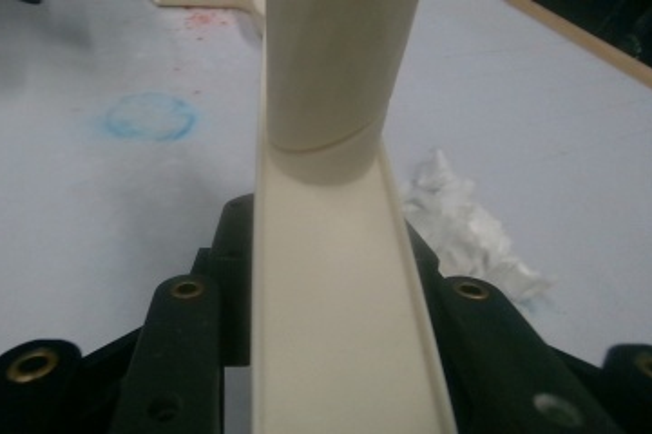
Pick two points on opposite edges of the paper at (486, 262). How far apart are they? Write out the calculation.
Actual size ≈ 8.6 cm
Edge pixels: (414, 174), (528, 312)
Size in the image = √((528 - 414)² + (312 - 174)²) = 179 px
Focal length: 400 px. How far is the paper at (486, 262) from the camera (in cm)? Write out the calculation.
Depth = focal length · actual size / size in the image = 400 · 8.6 / 179 = 19.2 cm
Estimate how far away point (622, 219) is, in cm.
21.4
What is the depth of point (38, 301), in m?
0.148
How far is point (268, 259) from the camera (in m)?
0.080
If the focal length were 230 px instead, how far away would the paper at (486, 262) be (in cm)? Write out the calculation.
Depth = focal length · actual size / size in the image = 230 · 8.6 / 179 = 11.1 cm
